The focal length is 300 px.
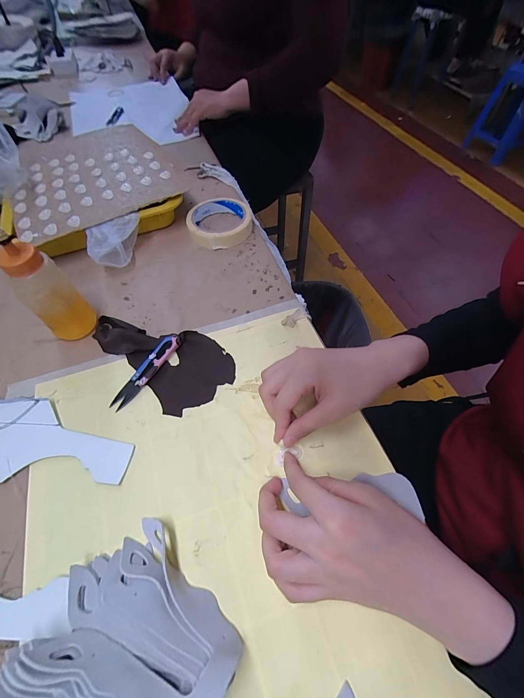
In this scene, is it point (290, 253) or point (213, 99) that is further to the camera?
point (290, 253)

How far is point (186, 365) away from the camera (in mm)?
337

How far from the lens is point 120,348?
348 millimetres

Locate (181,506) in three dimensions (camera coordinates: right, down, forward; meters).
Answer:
(-0.070, 0.136, 0.263)

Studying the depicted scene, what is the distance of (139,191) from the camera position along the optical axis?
44.9 centimetres

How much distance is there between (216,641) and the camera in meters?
0.20

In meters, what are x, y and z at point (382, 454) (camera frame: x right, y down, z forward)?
(0.110, 0.096, 0.279)

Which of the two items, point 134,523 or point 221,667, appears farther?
point 134,523

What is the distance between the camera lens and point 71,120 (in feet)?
2.57

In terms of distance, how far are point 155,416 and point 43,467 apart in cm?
10.7

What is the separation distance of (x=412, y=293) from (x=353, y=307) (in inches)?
24.98

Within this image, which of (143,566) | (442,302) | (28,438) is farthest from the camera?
(442,302)

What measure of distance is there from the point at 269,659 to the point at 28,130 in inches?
42.06

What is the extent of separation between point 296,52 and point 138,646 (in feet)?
3.38

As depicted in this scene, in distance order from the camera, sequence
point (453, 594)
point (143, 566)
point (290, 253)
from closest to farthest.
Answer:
point (453, 594), point (143, 566), point (290, 253)

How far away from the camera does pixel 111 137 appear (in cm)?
55.9

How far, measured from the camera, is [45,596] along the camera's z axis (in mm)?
230

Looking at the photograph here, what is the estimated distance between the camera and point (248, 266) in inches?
16.64

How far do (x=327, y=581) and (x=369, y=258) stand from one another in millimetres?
1500

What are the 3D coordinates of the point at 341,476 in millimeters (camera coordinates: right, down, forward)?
(72, 116, 276)

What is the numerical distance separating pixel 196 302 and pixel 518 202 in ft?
6.80

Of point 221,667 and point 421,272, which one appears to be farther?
point 421,272

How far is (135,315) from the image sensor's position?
380mm
